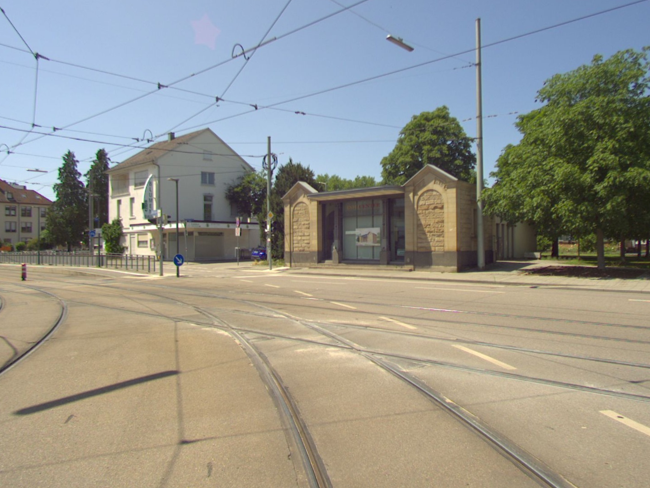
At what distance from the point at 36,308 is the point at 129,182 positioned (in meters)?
42.4

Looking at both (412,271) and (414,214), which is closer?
(412,271)

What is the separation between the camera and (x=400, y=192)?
24.6 metres

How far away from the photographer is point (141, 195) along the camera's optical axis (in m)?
47.9

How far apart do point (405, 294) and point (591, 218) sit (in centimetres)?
1070

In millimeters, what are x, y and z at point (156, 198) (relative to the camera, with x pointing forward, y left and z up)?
(45934, 17169, 4530)

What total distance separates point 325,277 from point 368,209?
813 cm

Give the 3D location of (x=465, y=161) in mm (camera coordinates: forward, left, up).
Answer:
(42103, -12935, 7416)

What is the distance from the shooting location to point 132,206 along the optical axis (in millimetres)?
49480

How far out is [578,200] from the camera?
18398 millimetres

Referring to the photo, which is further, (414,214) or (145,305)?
(414,214)

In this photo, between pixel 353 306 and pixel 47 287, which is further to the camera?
pixel 47 287

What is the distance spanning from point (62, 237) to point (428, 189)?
60.7 m

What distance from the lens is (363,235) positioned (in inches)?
1048

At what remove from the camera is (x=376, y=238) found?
1026 inches

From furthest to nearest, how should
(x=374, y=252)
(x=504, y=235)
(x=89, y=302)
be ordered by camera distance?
(x=504, y=235)
(x=374, y=252)
(x=89, y=302)

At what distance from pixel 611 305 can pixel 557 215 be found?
39.1 feet

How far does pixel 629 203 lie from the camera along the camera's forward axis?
61.1ft

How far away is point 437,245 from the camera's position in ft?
75.9

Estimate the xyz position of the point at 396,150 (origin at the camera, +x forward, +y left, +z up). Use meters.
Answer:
(42.49, -6.67, 8.44)

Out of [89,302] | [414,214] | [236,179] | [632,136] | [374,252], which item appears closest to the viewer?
[89,302]

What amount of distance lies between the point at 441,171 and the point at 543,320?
15.8 meters

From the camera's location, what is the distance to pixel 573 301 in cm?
1028
